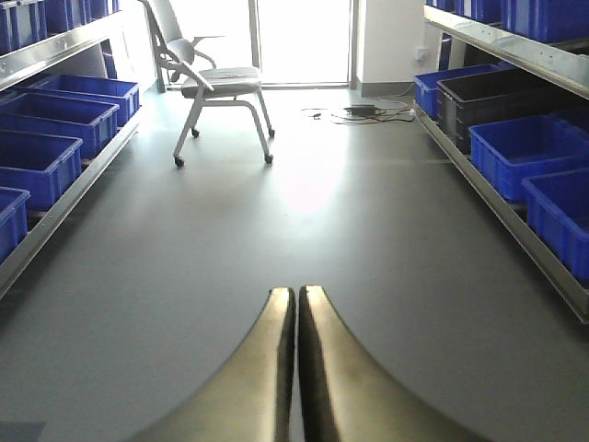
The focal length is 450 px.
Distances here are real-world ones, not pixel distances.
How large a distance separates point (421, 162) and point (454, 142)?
387 millimetres

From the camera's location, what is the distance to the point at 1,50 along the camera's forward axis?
4.870 ft

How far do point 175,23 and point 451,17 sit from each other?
1540mm

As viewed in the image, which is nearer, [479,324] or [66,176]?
[479,324]

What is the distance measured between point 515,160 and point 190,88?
1636mm

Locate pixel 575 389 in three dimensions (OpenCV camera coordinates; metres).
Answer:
(0.734, 0.474, 1.192)

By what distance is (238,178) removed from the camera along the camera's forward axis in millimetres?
2520

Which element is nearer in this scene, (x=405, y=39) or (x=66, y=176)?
(x=66, y=176)

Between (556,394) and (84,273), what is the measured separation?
5.128 ft

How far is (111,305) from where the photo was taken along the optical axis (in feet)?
5.03

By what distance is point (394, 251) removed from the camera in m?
1.77

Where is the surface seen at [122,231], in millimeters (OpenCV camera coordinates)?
(-739, 106, 1975)

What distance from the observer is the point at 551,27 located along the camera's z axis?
1.34m

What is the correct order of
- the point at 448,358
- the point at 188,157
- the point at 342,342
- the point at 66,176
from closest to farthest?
1. the point at 342,342
2. the point at 448,358
3. the point at 66,176
4. the point at 188,157

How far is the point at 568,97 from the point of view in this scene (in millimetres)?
1887

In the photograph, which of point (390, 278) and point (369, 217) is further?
point (369, 217)

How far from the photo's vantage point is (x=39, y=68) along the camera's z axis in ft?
5.52

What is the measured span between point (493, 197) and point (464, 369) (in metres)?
0.74

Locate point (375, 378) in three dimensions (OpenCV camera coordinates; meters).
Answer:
(0.012, 0.025, 0.067)

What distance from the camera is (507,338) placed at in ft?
4.45

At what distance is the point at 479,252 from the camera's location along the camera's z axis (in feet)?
5.65

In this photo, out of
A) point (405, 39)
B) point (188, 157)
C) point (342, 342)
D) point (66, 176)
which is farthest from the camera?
point (405, 39)

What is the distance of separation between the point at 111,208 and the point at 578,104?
6.877 ft
